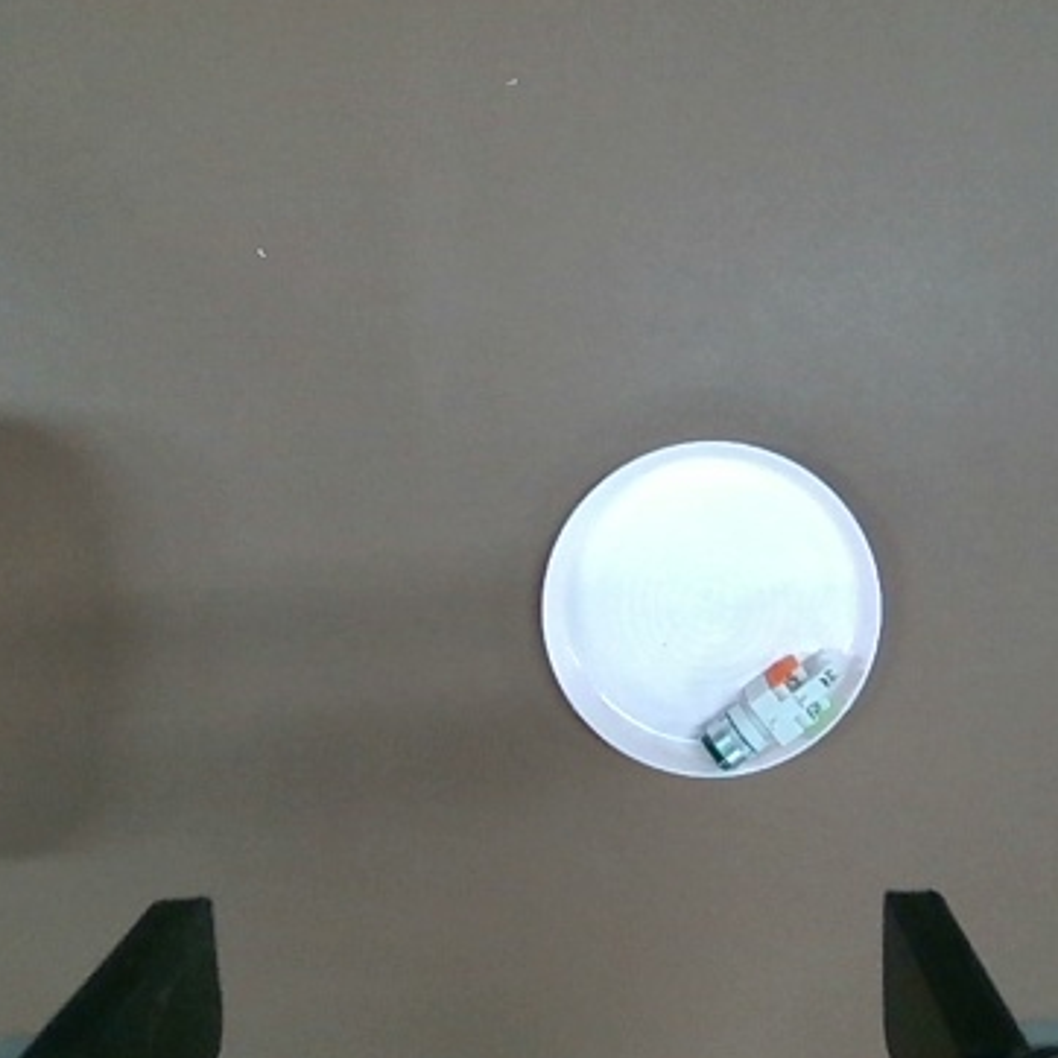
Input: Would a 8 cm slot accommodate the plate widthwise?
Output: no
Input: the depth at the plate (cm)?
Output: 63.0 cm
